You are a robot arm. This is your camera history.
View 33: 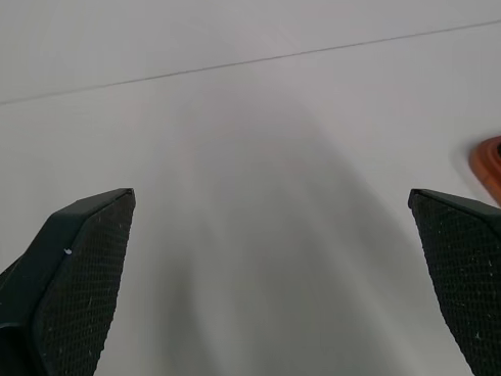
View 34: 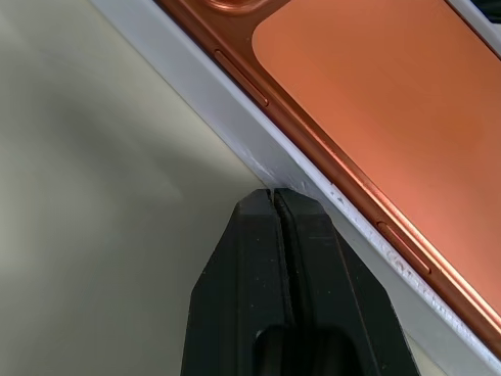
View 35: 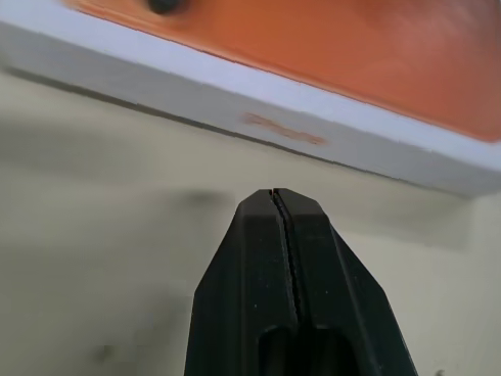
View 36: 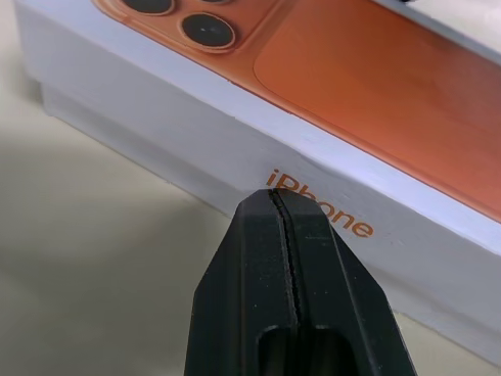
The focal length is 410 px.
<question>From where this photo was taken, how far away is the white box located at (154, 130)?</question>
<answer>Around 10.3 cm.</answer>
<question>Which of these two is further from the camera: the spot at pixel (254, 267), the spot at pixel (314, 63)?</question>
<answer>The spot at pixel (314, 63).</answer>
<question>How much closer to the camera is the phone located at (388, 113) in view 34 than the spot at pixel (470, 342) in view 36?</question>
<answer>2.0 cm.</answer>
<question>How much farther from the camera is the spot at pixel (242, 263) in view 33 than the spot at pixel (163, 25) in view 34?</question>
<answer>7.0 cm.</answer>
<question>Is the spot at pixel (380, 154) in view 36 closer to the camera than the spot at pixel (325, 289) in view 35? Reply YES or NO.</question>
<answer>NO.</answer>
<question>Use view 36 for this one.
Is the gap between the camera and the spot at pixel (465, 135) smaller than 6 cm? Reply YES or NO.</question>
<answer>NO.</answer>
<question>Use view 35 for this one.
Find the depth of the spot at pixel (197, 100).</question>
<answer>Around 10.7 cm.</answer>
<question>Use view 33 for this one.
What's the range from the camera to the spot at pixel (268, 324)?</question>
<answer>Around 14.5 cm.</answer>
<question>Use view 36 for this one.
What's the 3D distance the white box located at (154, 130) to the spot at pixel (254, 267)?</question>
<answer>Around 5.4 cm.</answer>
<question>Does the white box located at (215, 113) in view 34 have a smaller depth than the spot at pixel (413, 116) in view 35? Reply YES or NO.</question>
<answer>YES.</answer>
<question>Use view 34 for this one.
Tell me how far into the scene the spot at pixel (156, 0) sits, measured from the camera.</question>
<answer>Around 8.9 cm.</answer>
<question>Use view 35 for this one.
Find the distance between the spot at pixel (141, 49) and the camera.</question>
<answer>Around 9.5 cm.</answer>
